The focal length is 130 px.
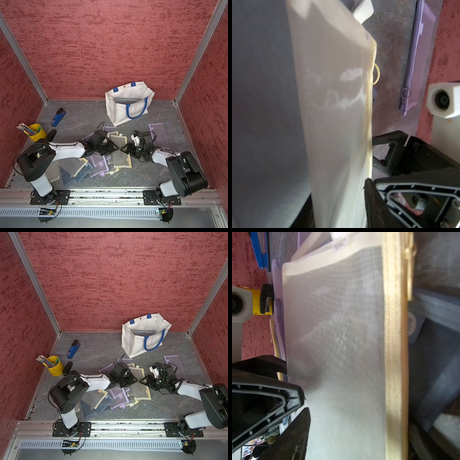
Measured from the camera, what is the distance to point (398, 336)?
75 mm

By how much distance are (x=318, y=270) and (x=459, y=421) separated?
14.4 centimetres

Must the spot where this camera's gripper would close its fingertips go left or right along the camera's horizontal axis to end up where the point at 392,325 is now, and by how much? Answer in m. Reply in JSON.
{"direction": "right", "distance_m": 0.023}

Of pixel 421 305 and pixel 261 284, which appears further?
pixel 261 284

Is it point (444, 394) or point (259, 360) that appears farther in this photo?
point (259, 360)

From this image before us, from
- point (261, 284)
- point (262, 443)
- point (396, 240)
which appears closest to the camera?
point (396, 240)

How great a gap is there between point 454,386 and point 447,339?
2.4 cm

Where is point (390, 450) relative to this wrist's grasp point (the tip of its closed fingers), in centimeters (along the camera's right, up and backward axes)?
(2.4, -1.4, 1.4)

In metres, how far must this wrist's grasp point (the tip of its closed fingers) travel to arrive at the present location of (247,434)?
0.086

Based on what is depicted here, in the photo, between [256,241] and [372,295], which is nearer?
[372,295]

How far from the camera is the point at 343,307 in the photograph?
9.8 centimetres

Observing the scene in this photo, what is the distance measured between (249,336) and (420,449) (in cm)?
76.1

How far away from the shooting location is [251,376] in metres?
0.111

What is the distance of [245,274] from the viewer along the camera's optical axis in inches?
23.10

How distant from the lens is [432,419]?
0.255ft

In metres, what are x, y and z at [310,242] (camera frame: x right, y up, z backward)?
(-0.034, 0.092, -0.121)

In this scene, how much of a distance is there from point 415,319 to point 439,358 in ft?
0.083

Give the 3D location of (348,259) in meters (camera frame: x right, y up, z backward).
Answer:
(0.002, 0.057, -0.089)

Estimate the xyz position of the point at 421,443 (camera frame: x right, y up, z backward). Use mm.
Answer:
(41, -50, -70)

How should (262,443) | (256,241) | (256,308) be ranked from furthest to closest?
1. (256,308)
2. (256,241)
3. (262,443)

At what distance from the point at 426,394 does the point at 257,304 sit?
579 mm

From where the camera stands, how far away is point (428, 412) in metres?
0.079

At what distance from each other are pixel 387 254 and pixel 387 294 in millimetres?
21

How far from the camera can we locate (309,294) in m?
0.129

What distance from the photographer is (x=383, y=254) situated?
2.80 inches

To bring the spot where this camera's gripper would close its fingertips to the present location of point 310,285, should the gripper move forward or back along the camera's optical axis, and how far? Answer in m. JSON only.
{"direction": "forward", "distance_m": 0.030}

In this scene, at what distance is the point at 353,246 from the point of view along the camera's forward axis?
0.277 ft
